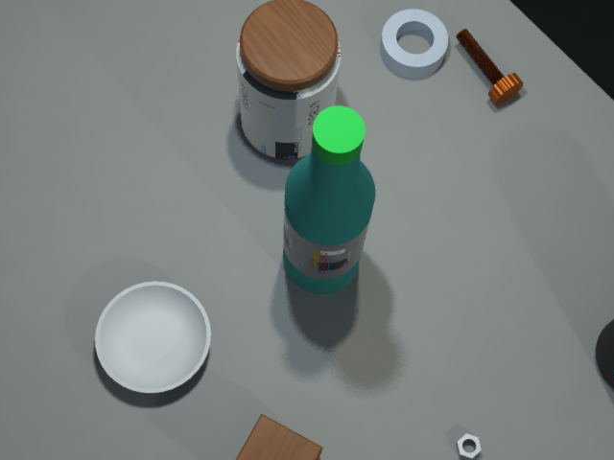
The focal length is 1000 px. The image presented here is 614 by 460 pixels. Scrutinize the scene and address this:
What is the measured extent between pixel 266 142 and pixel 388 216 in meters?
0.114

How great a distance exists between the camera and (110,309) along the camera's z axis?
752 millimetres

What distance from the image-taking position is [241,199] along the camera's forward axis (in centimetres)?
80.5

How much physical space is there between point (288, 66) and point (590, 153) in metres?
0.284

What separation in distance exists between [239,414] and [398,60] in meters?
0.317

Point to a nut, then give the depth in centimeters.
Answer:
(473, 441), 73.7 centimeters

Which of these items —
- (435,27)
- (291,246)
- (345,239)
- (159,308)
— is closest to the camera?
(345,239)

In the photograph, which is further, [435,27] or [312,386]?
[435,27]

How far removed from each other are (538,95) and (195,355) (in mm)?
362

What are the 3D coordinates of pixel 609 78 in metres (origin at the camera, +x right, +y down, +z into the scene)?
(0.472, -0.237, 1.550)

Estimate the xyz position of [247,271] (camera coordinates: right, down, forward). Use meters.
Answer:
(-0.046, 0.033, 0.784)

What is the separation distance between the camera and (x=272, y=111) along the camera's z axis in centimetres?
73.6

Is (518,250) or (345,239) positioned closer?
(345,239)

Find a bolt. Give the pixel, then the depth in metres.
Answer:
[499, 80], 0.819 metres

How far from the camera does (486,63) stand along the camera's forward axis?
83.3cm

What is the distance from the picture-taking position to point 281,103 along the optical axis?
720 mm

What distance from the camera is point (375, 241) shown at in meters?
0.796

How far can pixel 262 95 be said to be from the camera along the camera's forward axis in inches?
28.32

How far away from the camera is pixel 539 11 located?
5.209 feet
